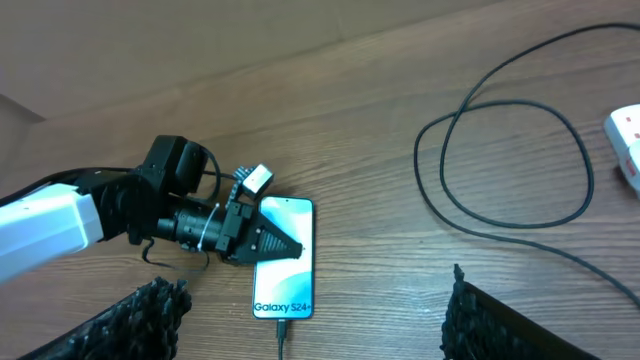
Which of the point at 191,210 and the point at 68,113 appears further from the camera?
the point at 68,113

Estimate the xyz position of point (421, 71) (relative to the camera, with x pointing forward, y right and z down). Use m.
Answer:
(0.515, 0.167, -0.171)

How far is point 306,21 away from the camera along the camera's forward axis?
1.881ft

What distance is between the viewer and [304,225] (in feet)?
1.490

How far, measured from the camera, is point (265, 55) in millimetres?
642

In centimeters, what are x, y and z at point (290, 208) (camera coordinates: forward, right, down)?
(46.6, -3.8, 4.3)

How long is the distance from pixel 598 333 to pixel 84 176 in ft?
1.773

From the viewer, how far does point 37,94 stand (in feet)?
2.511

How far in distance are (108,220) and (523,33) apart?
0.601m

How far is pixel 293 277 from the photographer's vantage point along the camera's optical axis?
423mm

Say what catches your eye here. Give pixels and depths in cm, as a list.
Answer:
- white power strip [624, 140]: 34.7 cm
- slim rectangular phone [296, 285]: 41.9 cm

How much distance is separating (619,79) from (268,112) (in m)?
0.506

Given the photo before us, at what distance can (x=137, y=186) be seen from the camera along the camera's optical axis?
34.8 centimetres

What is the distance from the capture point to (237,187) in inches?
16.94

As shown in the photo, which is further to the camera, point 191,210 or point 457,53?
point 457,53

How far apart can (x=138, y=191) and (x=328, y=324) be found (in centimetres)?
27.2

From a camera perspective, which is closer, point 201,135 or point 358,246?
point 358,246

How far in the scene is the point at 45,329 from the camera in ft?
1.812
